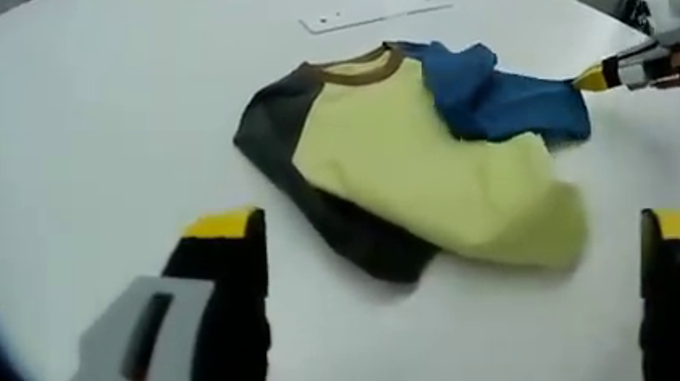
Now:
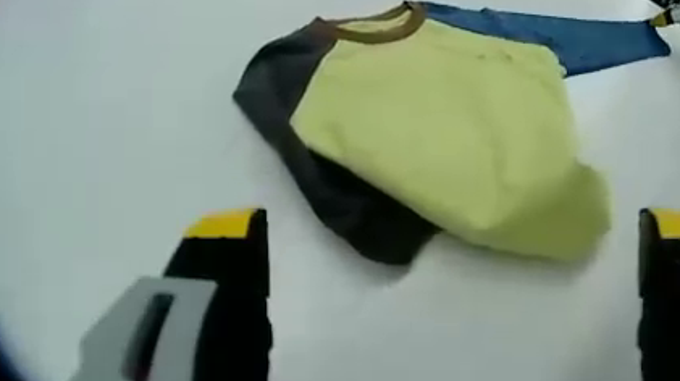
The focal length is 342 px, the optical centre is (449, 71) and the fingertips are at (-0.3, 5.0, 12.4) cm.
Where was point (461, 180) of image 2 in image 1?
[453, 204]
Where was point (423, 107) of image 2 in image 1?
[411, 142]
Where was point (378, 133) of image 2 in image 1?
[374, 168]
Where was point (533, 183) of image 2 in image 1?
[517, 203]
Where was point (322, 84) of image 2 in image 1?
[316, 125]
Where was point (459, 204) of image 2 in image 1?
[453, 225]
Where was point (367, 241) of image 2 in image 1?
[376, 264]
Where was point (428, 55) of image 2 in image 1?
[410, 93]
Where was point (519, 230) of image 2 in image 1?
[508, 243]
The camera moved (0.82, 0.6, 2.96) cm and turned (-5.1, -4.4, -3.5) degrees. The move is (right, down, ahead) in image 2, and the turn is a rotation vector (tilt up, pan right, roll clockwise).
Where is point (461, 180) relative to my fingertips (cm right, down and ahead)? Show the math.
Match in image 1: (453, 204)
Lens distortion: too large to triangulate
Estimated depth ≈ 21.3 cm
Right of the camera ≈ 0.7 cm
Down from the camera ≈ 7.0 cm
Offset = (right, down, depth) - fingertips = (0.7, 7.0, 21.3) - (-0.3, 5.0, 12.4) = (1.0, 2.0, 8.9) cm
Would the fingertips close on that exact spot? no
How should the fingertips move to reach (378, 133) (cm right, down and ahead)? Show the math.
Match in image 1: (374, 168)
Lens distortion: too large to triangulate
Estimated depth ≈ 24.6 cm
Right of the camera ≈ -5.3 cm
Down from the camera ≈ 4.6 cm
Offset = (right, down, depth) - fingertips = (-5.3, 4.6, 24.6) - (-0.3, 5.0, 12.4) = (-5.0, -0.4, 12.2) cm
Would the fingertips close on that exact spot? no
